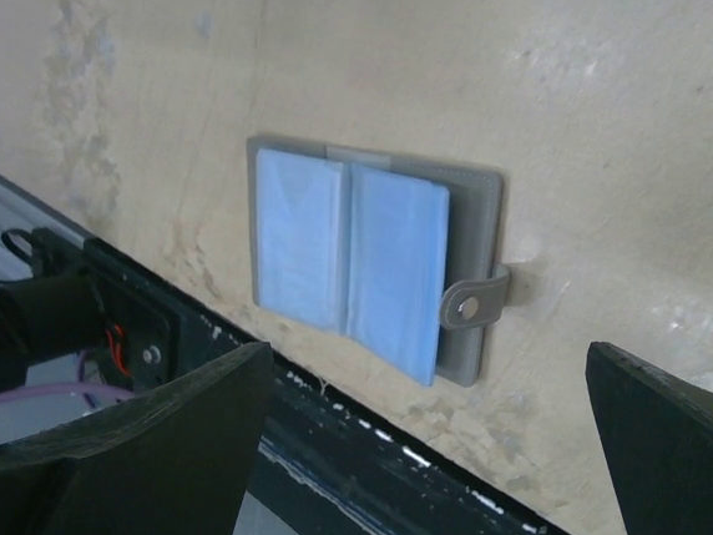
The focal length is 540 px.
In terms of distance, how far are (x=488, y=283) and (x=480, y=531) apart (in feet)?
0.481

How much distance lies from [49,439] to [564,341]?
198mm

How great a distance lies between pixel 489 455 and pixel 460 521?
0.045 meters

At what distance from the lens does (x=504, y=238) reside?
0.237 m

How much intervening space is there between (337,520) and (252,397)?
245mm

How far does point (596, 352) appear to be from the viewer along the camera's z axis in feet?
0.440

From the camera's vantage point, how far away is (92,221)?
1.542ft

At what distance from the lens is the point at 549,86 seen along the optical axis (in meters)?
0.210

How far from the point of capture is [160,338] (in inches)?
16.44

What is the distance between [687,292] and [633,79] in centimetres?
8.4

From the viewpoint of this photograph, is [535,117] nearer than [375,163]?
Yes

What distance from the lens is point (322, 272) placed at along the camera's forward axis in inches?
11.86

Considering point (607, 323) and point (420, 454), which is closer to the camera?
point (607, 323)

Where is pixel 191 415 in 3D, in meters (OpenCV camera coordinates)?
(-0.030, 0.027, 0.104)

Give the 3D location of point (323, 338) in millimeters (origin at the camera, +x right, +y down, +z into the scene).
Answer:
(-18, 42, 327)

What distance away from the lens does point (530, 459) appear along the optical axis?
0.254 metres

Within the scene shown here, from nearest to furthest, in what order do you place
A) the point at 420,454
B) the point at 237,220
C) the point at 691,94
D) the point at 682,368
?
the point at 691,94 < the point at 682,368 < the point at 420,454 < the point at 237,220

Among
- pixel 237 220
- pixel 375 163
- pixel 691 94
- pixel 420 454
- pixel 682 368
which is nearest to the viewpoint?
pixel 691 94

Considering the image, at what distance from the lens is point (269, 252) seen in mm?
321

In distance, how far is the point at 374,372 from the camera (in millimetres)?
307

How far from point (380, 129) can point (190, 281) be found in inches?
7.86

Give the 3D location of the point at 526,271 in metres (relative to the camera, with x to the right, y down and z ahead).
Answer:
(0.076, 0.002, 0.234)

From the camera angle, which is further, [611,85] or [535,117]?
[535,117]
